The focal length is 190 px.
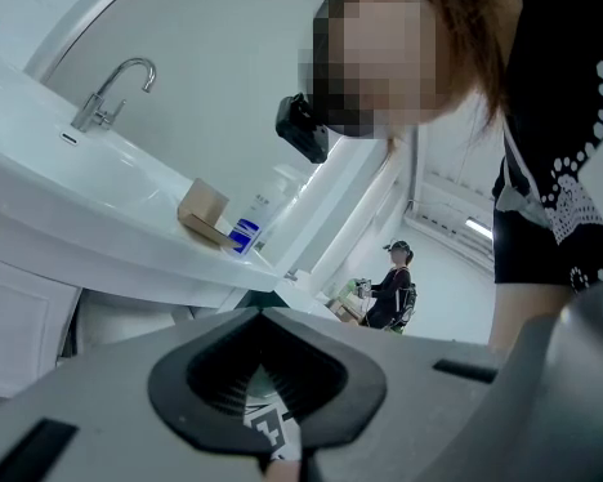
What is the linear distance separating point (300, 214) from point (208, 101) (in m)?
1.044

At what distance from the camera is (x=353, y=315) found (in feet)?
9.461

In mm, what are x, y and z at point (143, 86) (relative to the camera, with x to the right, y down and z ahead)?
(-365, -369, 278)

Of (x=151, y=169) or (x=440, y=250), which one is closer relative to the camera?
(x=151, y=169)

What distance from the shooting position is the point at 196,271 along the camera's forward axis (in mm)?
274

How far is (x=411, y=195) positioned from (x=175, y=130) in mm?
4092

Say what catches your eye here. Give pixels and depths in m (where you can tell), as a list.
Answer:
- faucet [89, 111]
- cardboard box [200, 209]: 0.482 m

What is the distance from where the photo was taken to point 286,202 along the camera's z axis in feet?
1.503

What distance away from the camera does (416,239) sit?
13.412 ft

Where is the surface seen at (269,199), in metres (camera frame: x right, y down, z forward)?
(-0.070, -0.094, 0.424)

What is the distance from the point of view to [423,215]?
4240 mm

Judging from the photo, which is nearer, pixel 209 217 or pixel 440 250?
pixel 209 217

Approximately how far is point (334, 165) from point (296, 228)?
606 mm

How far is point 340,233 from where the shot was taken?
251.7 centimetres

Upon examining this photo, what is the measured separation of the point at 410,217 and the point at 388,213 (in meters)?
1.270

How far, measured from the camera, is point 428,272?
3.891 m

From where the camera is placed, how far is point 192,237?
349 mm

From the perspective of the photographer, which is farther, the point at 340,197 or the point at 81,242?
the point at 340,197
